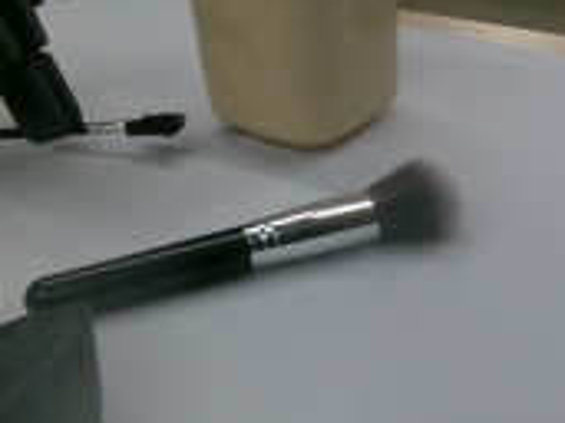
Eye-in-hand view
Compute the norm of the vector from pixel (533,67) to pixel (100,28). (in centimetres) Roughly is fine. 33 centimetres
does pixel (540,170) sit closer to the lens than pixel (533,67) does Yep
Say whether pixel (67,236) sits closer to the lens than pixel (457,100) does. Yep
